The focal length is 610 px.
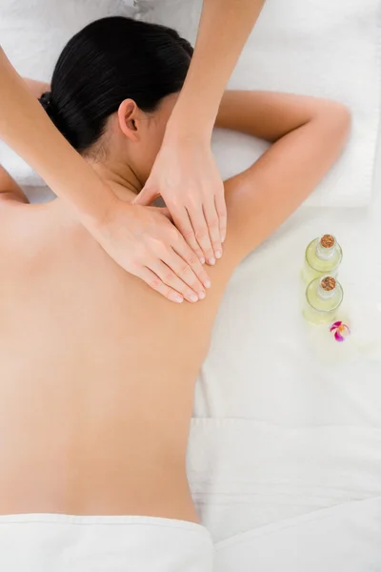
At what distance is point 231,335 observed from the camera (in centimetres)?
142

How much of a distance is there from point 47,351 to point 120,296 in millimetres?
170

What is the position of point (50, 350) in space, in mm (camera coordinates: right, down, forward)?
(-261, 120, 1142)

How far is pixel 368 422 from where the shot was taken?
1.36 metres

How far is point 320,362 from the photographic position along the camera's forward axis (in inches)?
55.2

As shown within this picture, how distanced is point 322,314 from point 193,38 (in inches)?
30.5

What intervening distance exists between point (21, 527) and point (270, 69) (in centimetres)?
118

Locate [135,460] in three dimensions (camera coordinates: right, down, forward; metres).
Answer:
(-0.10, 0.33, 1.16)

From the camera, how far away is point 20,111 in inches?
43.6

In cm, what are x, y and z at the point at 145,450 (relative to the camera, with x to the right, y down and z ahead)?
(-9, 32, 117)

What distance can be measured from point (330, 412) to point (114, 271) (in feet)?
1.94

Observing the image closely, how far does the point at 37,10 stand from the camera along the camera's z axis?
1573mm

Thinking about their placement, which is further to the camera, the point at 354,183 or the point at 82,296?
the point at 354,183

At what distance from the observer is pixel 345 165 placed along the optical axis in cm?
147

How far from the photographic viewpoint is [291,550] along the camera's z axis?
127 cm

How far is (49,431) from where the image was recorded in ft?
3.71

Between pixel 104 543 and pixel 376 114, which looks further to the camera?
pixel 376 114

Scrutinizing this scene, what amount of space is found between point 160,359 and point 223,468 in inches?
13.3

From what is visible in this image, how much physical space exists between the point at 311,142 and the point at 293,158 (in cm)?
7

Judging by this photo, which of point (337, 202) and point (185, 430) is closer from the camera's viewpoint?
point (185, 430)

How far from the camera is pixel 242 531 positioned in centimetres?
130
